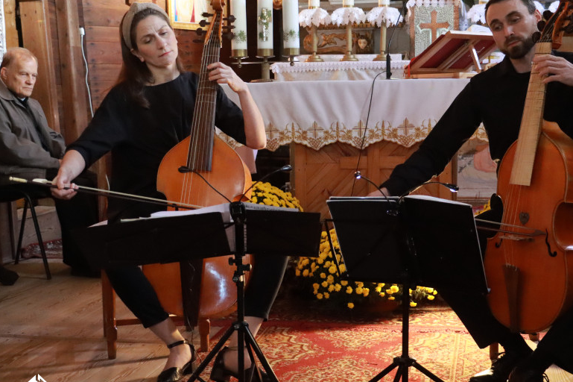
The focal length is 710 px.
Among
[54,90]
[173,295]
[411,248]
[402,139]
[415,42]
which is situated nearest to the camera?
[411,248]

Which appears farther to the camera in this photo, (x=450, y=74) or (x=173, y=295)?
(x=450, y=74)

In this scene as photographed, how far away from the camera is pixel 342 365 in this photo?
8.94 ft

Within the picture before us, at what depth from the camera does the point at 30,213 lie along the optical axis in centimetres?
551

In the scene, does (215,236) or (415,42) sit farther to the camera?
(415,42)

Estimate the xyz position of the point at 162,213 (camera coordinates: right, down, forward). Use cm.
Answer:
(-35, 6, 203)

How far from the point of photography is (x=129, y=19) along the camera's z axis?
271cm

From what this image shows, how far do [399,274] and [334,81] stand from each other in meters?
1.65

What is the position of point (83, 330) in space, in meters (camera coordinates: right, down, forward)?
(-0.93, 0.64, 3.30)

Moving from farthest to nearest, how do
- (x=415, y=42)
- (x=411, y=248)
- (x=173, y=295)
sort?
(x=415, y=42), (x=173, y=295), (x=411, y=248)

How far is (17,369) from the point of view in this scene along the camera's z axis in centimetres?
282

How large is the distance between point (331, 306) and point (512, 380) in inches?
49.0

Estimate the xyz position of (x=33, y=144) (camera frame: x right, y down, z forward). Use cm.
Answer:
(-150, -28, 427)

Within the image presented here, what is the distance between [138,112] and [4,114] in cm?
187

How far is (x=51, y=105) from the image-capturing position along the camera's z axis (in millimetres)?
5878

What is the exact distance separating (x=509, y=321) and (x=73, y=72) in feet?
16.0

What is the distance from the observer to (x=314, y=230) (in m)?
2.03

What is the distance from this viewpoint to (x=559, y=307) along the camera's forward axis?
212 cm

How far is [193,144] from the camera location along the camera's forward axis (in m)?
2.49

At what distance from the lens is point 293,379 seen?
8.51 feet

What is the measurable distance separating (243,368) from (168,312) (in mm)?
444

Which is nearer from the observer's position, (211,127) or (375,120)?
(211,127)

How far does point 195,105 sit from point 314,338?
1.14 metres
